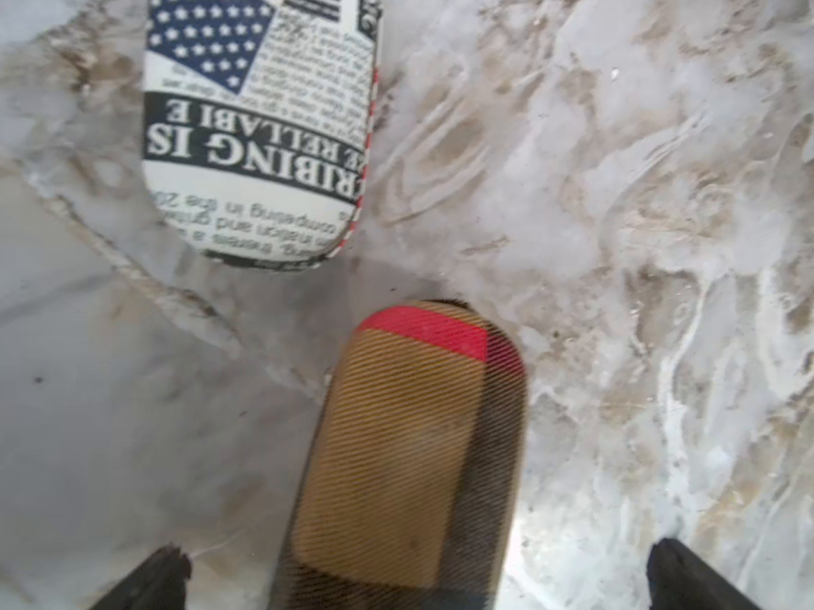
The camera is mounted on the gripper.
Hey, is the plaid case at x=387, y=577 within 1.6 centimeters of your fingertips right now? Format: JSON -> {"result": false}
